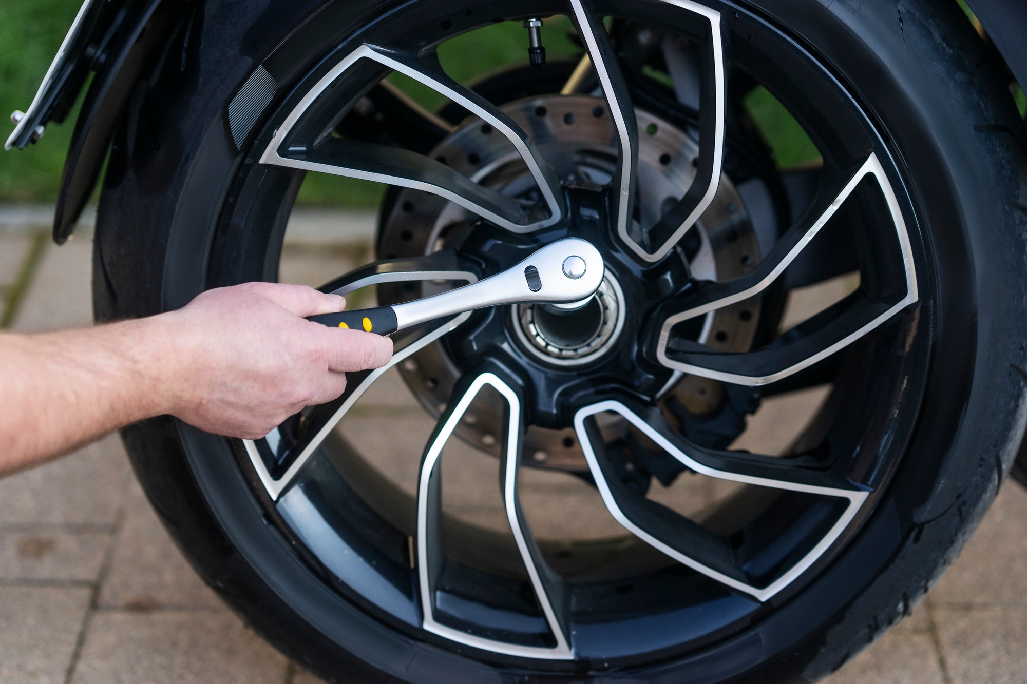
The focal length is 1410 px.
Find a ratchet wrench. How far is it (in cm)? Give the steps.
Pixel: (507, 287)
Opposite edges: (308, 319), (602, 264)
Apparent span = √((602 - 308)² + (319 - 264)²) = 299 px
Actual span ≈ 20.0 cm
Distance = focal length × actual span / apparent span = 1410 × 20.0 / 299 = 94.3 cm
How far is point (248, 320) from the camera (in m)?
0.85
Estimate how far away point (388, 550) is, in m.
1.03
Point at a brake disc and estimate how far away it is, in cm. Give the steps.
Pixel: (575, 162)
Opposite edges: (402, 363), (726, 178)
Apparent span = √((726 - 402)² + (363 - 178)²) = 373 px
Actual span ≈ 28.3 cm
Distance = focal length × actual span / apparent span = 1410 × 28.3 / 373 = 107.0 cm
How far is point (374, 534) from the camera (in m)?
1.03
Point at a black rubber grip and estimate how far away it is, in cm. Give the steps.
Pixel: (361, 319)
Opposite edges: (307, 318), (395, 320)
Apparent span = √((395 - 307)² + (320 - 318)²) = 88 px
Actual span ≈ 5.7 cm
Distance = focal length × actual span / apparent span = 1410 × 5.7 / 88 = 91.3 cm
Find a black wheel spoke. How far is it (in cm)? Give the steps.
Pixel: (415, 161)
Opposite edges: (298, 106), (560, 194)
Apparent span = √((560 - 298)² + (194 - 106)²) = 276 px
Actual span ≈ 18.7 cm
Distance = focal length × actual span / apparent span = 1410 × 18.7 / 276 = 95.5 cm
